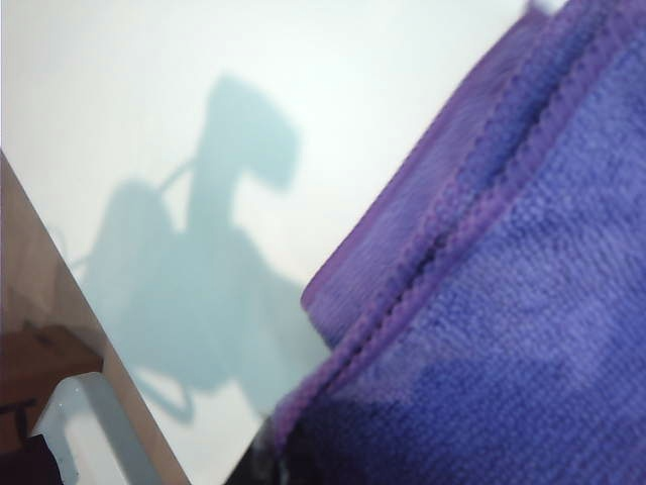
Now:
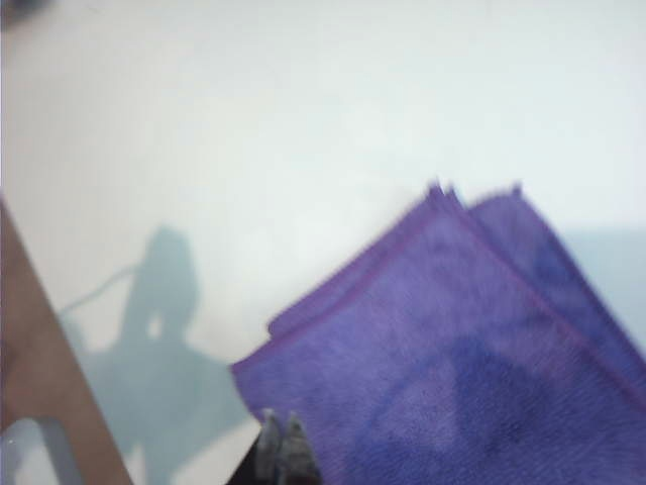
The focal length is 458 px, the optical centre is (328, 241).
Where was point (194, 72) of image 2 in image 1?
out of view
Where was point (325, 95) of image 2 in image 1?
out of view
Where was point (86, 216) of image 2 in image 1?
[70, 150]
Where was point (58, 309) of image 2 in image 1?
[67, 263]
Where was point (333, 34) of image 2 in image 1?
out of view
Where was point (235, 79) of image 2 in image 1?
out of view
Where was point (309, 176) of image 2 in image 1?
[309, 27]
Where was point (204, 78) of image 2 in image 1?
out of view
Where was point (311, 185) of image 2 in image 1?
[314, 40]
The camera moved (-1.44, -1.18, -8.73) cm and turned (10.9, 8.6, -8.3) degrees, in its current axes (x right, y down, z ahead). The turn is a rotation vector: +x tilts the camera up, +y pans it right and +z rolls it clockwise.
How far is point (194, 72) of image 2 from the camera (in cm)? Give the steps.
In image 1: out of view, so can't triangulate
Depth: about 34.3 cm
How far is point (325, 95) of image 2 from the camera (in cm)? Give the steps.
In image 1: out of view, so can't triangulate
Depth: about 28.4 cm
